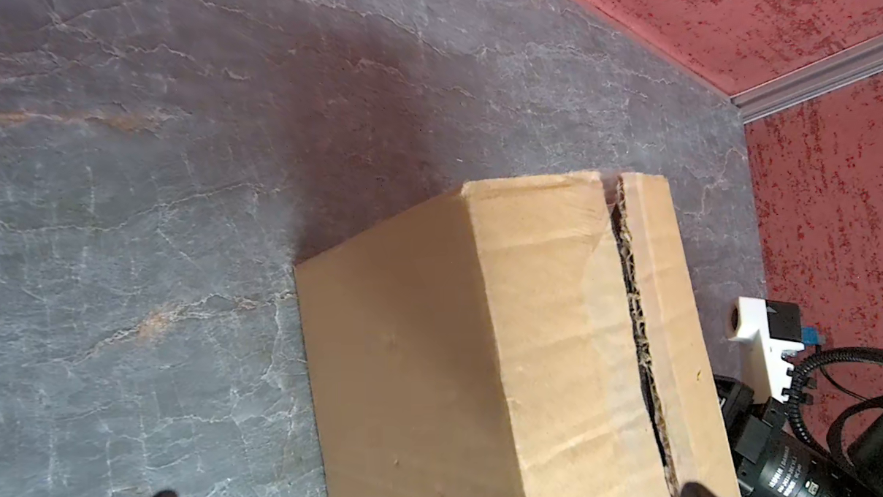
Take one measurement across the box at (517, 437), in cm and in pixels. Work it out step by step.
Actual size: about 19.9 cm
Opposite edges: (325, 468), (718, 406)
Apparent size = sqrt((718 - 325)^2 + (468 - 406)^2) = 398 px
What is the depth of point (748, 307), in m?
0.396
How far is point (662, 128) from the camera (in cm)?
58.6
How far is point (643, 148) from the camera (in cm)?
55.0
